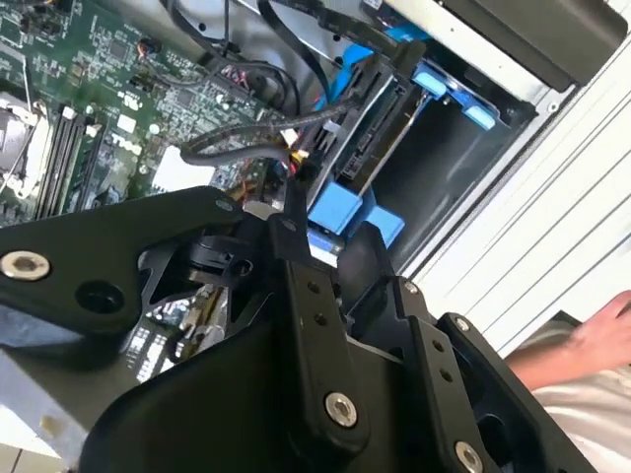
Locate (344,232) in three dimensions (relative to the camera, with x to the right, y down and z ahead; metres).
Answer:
(0.019, -0.002, 0.241)

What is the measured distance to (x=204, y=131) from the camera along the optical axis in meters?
0.335

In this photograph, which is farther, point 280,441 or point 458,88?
point 458,88

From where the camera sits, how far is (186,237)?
0.324 ft

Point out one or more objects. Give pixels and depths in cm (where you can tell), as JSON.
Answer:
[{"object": "black wire", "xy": [241, 153]}, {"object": "disk", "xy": [384, 118], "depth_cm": 20.2}]

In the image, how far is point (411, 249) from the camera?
0.235 m

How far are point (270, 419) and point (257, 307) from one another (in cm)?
3.7

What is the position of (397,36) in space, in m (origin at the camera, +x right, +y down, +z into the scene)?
(0.037, -0.088, 0.172)

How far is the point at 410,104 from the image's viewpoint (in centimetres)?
19.9

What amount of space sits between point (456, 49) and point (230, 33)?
203 mm

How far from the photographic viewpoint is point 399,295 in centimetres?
11.7

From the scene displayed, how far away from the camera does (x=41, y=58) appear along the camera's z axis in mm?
308

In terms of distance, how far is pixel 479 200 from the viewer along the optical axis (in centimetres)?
20.7

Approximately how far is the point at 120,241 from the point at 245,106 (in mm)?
269

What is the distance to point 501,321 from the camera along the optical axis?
46.6cm

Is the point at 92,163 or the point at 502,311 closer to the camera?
the point at 92,163

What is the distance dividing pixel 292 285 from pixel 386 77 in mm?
143
